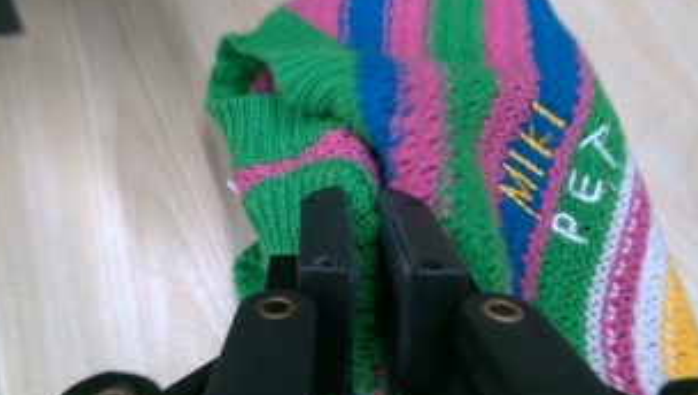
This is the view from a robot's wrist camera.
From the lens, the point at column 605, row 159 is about 5.3 inches away.
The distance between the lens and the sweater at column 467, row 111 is 4.9 inches.
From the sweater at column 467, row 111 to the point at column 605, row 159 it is 1.6 inches.
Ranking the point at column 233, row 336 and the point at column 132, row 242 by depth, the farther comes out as the point at column 132, row 242.
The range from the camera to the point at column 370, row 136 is 4.7 inches.
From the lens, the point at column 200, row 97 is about 7.8 inches away.
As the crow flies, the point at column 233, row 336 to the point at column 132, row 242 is 5.2 inches.
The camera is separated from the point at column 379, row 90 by 4.9 inches.
